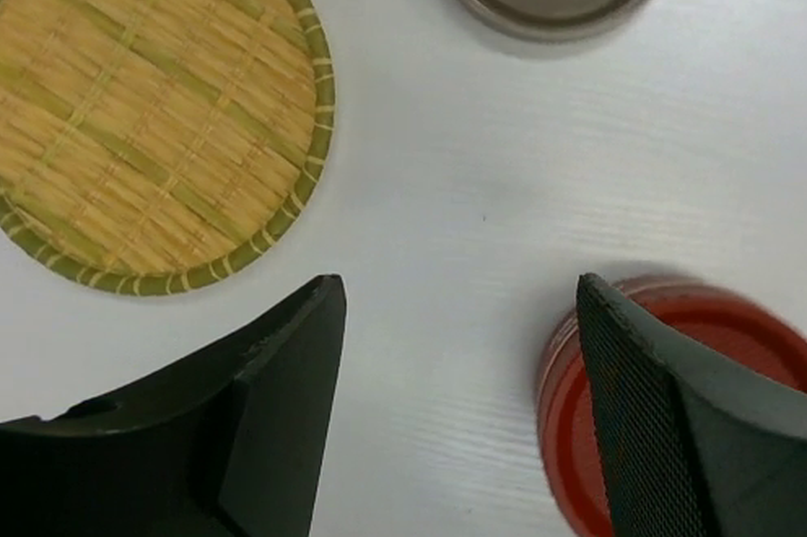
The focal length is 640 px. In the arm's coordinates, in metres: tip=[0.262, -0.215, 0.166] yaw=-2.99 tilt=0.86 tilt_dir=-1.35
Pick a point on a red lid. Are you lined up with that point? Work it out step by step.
Red lid: pixel (732, 326)
Going straight down, the gripper lands at: (484, 244)
Error right in the image ≈ 0.097 m
Error up in the image ≈ -0.027 m
Image right, in the arm's axes = (cos(yaw), sin(yaw)) = (cos(-2.99), sin(-2.99)) = (-0.989, -0.151)
Image up, in the arm's axes = (-sin(yaw), cos(yaw)) = (0.151, -0.989)
Move = error right × image right + error up × image up = 0.097 × (-0.989, -0.151) + (-0.027) × (0.151, -0.989) = (-0.100, 0.012) m
Target = tip + move = (0.262, -0.215) + (-0.100, 0.012) = (0.162, -0.203) m
Length of the move = √((-0.100)² + 0.012²) = 0.101 m
Lined up (within 0.02 m)? 0.101 ≥ 0.02, so no
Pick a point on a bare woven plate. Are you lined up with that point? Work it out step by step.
Bare woven plate: pixel (143, 74)
Going straight down, the gripper lands at: (484, 244)
Error right in the image ≈ -0.159 m
Error up in the image ≈ 0.080 m
Image right, in the arm's axes = (cos(yaw), sin(yaw)) = (cos(-2.99), sin(-2.99)) = (-0.989, -0.151)
Image up, in the arm's axes = (-sin(yaw), cos(yaw)) = (0.151, -0.989)
Move = error right × image right + error up × image up = -0.159 × (-0.989, -0.151) + 0.080 × (0.151, -0.989) = (0.169, -0.055) m
Target = tip + move = (0.262, -0.215) + (0.169, -0.055) = (0.431, -0.270) m
Length of the move = √(0.169² + (-0.055)²) = 0.178 m
Lined up (within 0.02 m)? 0.178 ≥ 0.02, so no
